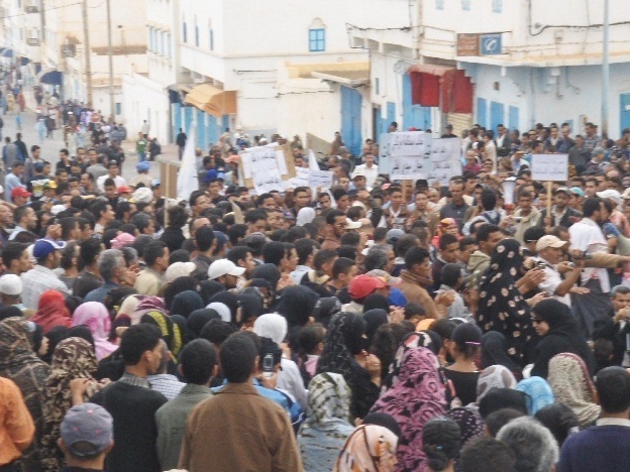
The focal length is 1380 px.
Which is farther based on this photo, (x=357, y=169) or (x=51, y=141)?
(x=51, y=141)

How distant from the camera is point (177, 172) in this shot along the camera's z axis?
19216mm

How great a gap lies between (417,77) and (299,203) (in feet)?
52.5

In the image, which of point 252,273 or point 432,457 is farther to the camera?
point 252,273

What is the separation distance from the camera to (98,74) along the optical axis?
62.8 metres

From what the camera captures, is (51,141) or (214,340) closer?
(214,340)

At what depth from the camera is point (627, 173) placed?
17256mm

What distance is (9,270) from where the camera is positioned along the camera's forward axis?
10.9 m

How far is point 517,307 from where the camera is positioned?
899 cm

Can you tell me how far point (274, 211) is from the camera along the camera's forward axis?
47.7ft

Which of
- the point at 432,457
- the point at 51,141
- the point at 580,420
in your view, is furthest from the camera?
the point at 51,141

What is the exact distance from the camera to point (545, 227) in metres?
13.4

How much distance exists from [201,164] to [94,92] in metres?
36.5

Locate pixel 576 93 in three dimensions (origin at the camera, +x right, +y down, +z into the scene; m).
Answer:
(5.09, -2.78, 26.87)

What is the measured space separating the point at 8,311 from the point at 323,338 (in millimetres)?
2022

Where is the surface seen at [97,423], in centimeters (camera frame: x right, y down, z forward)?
(-94, 81, 599)

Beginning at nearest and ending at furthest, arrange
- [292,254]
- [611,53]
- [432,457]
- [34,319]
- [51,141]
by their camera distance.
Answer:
[432,457]
[34,319]
[292,254]
[611,53]
[51,141]

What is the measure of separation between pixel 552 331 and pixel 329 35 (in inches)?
1539

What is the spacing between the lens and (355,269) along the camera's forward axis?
33.5 ft

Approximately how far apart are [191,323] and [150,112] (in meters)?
49.3

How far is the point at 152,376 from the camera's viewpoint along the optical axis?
6.80m

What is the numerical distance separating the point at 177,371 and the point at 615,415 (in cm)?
255

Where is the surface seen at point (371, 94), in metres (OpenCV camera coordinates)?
(1.51, -3.82, 37.25)
